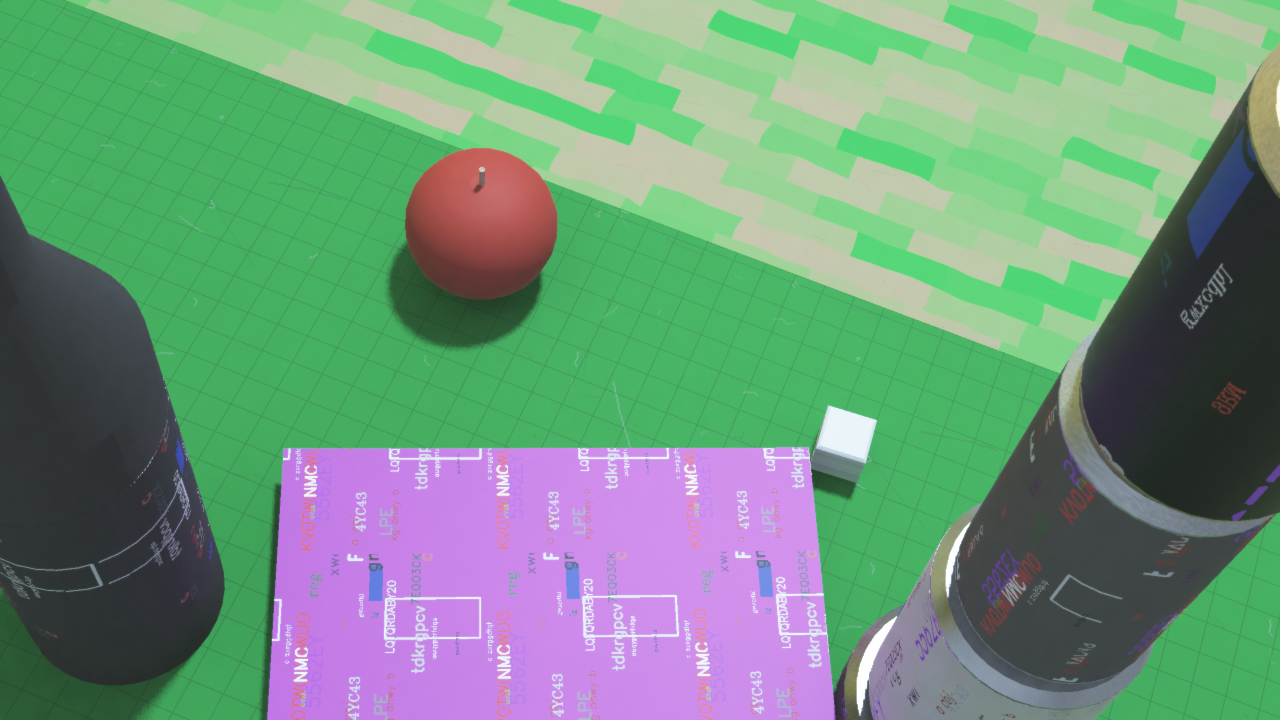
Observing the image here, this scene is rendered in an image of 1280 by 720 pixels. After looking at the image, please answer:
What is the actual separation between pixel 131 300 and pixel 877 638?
0.995 feet

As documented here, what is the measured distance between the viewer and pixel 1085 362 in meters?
0.46

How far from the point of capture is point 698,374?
2.493ft

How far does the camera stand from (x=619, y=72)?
1800mm

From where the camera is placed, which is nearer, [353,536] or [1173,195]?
[353,536]

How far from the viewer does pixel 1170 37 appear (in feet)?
6.18

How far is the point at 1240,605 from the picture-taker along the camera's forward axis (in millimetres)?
728

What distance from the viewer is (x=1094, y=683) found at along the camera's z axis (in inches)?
21.71

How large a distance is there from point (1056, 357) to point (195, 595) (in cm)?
117.1

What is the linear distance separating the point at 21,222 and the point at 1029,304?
1.34 metres

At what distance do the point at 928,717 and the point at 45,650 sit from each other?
1.064ft

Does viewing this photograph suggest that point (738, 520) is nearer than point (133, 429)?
No

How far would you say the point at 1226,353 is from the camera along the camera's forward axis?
1.267 ft

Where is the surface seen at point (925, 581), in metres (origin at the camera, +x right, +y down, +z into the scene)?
(0.093, 0.072, 0.577)

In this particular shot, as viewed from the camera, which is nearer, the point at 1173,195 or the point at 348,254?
the point at 348,254

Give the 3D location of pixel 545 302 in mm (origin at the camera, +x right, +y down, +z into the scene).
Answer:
(-41, -25, 771)

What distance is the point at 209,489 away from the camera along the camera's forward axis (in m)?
0.71

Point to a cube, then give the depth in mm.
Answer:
[843, 444], 725 mm
